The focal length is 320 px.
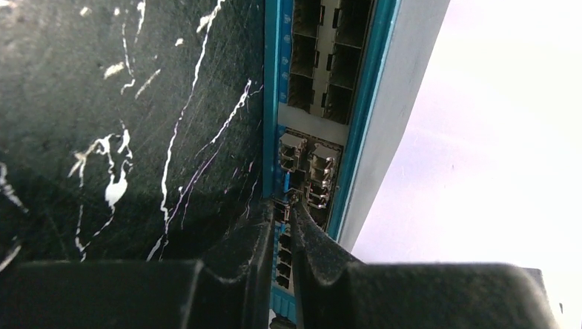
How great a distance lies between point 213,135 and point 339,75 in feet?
0.157

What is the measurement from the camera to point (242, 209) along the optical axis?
0.148 m

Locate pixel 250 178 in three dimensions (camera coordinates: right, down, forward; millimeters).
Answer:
(-18, 6, 145)

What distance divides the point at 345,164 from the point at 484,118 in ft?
2.261

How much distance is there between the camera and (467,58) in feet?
2.291

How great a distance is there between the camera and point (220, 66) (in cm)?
9.8

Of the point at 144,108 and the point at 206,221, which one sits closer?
the point at 144,108

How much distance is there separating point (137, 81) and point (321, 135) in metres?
0.073

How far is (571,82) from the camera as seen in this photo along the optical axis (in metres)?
0.645

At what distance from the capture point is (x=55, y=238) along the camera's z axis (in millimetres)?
66

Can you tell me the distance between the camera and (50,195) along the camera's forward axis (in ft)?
0.203

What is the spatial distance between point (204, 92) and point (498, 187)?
2.388 feet

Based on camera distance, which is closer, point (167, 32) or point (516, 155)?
point (167, 32)

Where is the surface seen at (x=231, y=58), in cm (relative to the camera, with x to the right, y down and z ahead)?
(-1.9, -3.4, 10.2)

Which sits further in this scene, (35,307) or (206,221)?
(206,221)

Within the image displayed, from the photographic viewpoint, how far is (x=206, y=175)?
0.364 feet

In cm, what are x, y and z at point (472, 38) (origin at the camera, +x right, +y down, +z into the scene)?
(37.9, -26.4, 67.2)

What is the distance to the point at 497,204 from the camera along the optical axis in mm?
658

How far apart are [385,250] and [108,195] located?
2.327ft

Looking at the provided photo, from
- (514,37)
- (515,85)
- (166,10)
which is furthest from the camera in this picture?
(515,85)

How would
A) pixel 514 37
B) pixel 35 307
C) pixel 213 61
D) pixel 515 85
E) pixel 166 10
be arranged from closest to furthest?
pixel 35 307
pixel 166 10
pixel 213 61
pixel 514 37
pixel 515 85

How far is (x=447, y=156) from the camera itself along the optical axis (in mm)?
697

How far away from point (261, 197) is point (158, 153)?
8.5cm
